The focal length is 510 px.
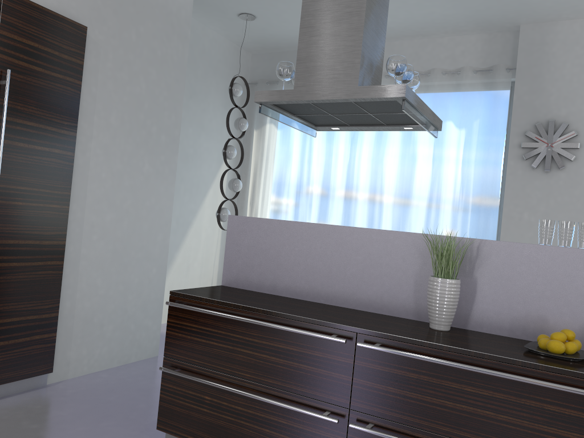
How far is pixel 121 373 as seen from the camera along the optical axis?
12.8 feet

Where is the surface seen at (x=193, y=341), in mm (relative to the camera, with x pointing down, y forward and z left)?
(648, 2677, 521)

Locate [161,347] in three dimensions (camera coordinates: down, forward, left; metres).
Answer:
(1.21, 4.75, 1.22)

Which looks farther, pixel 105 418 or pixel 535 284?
pixel 105 418

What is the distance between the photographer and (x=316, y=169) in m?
6.19

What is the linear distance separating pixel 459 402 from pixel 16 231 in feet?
8.98

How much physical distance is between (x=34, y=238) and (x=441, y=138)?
410 centimetres

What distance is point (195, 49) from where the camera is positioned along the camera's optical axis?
19.2 ft

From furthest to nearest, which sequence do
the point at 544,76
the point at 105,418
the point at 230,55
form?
1. the point at 230,55
2. the point at 544,76
3. the point at 105,418

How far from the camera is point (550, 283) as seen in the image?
2.31 m

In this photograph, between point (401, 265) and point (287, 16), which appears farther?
point (287, 16)

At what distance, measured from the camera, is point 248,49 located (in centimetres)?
668

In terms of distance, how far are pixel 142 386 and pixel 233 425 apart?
4.57 ft

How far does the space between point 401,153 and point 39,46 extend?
3.76m

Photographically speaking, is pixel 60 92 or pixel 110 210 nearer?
pixel 60 92

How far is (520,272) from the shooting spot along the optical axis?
237 cm

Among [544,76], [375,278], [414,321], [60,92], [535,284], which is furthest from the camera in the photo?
[544,76]

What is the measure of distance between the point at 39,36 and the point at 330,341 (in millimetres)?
2618

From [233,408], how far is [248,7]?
13.9 ft

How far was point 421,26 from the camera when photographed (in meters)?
5.39

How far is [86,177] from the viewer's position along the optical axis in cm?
366

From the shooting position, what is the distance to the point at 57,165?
3380 mm

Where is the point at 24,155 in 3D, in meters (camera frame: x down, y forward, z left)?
(-0.40, 3.17, 1.68)
